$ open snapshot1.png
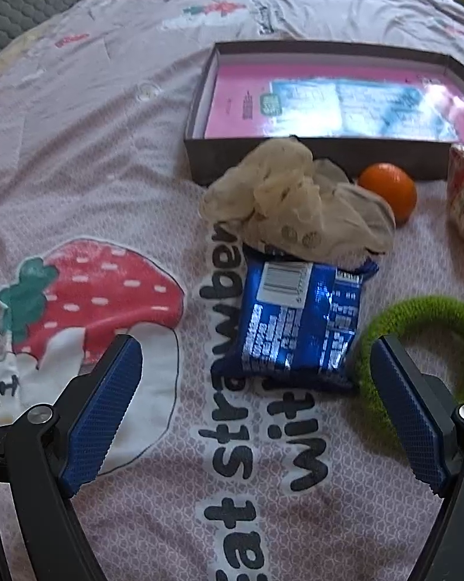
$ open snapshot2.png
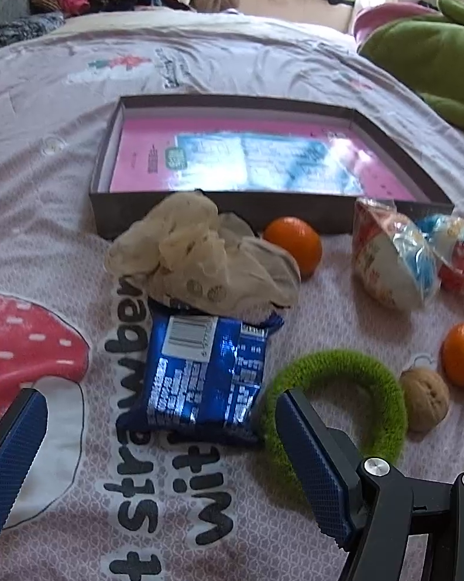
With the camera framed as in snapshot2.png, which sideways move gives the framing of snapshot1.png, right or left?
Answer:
left
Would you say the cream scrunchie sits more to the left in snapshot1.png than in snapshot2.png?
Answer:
no
